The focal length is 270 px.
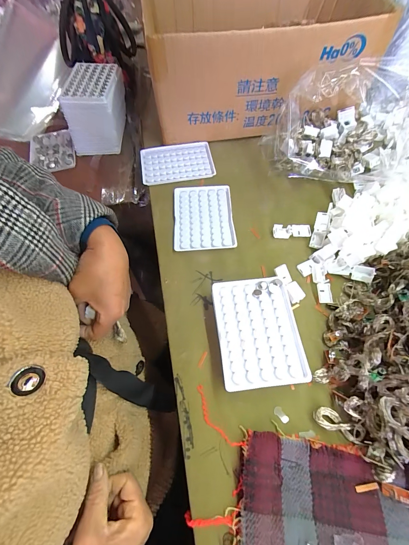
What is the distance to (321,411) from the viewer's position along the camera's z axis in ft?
0.967

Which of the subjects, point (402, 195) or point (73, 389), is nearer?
point (73, 389)

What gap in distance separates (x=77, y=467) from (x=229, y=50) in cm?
52.1

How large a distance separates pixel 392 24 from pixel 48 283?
59.4cm

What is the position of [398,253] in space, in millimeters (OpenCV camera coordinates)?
(255, -25, 354)

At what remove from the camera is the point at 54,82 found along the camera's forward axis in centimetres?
75.6

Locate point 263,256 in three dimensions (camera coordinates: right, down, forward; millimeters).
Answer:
(89, -24, 404)

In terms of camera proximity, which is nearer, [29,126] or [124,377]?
[124,377]

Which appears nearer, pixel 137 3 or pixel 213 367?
pixel 213 367

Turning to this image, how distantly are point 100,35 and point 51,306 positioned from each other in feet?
1.865

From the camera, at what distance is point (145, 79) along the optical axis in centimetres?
67.1

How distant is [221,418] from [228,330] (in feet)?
0.315

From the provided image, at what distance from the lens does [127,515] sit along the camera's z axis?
0.879 feet

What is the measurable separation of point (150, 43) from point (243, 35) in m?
0.135

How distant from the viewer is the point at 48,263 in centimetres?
26.5

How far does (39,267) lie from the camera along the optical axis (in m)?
0.255

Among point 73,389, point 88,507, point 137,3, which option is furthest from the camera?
point 137,3

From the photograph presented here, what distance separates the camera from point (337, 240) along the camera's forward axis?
1.206 ft

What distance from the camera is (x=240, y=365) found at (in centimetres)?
30.5

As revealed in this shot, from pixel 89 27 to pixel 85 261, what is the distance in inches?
20.76

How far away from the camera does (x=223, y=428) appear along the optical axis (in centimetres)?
29.4

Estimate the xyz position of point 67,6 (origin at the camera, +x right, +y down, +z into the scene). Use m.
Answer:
(-0.309, -0.601, 0.610)

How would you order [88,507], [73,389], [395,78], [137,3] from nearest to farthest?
[73,389]
[88,507]
[395,78]
[137,3]
